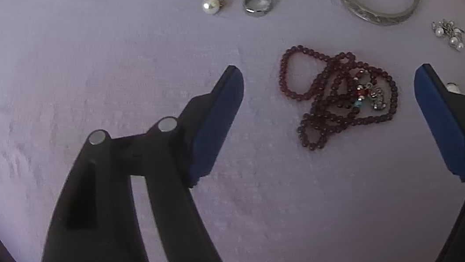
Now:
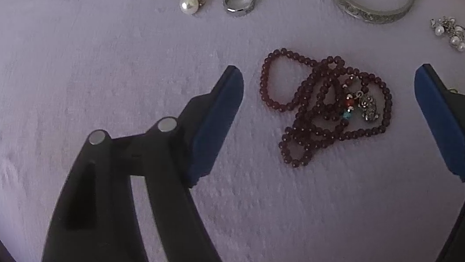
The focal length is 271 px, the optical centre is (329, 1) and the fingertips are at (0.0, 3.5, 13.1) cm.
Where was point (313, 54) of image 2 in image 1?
[326, 50]
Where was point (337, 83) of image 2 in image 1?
[349, 76]
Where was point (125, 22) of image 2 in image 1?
[146, 20]
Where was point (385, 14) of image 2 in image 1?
[390, 17]
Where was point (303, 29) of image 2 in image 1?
[317, 29]
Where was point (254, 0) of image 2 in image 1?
[272, 2]
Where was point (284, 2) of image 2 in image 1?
[299, 5]
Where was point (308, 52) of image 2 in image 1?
[322, 49]
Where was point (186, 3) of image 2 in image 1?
[208, 3]
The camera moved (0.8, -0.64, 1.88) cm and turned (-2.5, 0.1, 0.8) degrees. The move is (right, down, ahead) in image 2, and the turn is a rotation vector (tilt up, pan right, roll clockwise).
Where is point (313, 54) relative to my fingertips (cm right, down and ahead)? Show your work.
In image 1: (326, 50)
Lens distortion: small
With the camera's turn undone = (326, 50) rotated by (2.5, -0.1, -0.8) degrees = (326, 38)
Parallax in y = 38 - 54 = -16 px
Pixels from centre = 38 - 1 = 37 px
Depth = (focal length * move down - pixels from centre * move ahead) / parallax = (271 * (-0.64) - 37 * 1.88) / (-16) = (-173.44 - 69.56) / (-16) = -243 / (-16) = 15.2 cm
Right of the camera = (x - centre x) * depth / focal length = (313 - 329) * 15.2 / 271 = -0.9 cm
Down from the camera = (y - centre y) * depth / focal length = (54 - 1) * 15.2 / 271 = 3.0 cm
From the fingertips = (right, down, depth) - fingertips = (-0.9, 3.0, 15.2) - (0.0, 3.5, 13.1) = (-0.9, -0.5, 2.1) cm
Between the fingers? no
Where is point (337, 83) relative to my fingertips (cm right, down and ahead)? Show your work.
In image 1: (349, 76)
Lens distortion: small
With the camera's turn undone = (349, 76) rotated by (2.5, -0.1, -0.8) degrees = (349, 63)
Parallax in y = 63 - 83 = -20 px
Pixels from centre = 63 - 1 = 62 px
Depth = (focal length * move down - pixels from centre * move ahead) / parallax = (271 * (-0.64) - 62 * 1.88) / (-20) = (-173.44 - 116.56) / (-20) = -290 / (-20) = 14.5 cm
Right of the camera ≈ 0.4 cm
Down from the camera ≈ 4.6 cm
From the fingertips = (right, down, depth) - fingertips = (0.4, 4.6, 14.5) - (0.0, 3.5, 13.1) = (0.4, 1.1, 1.4) cm
Between the fingers? maybe
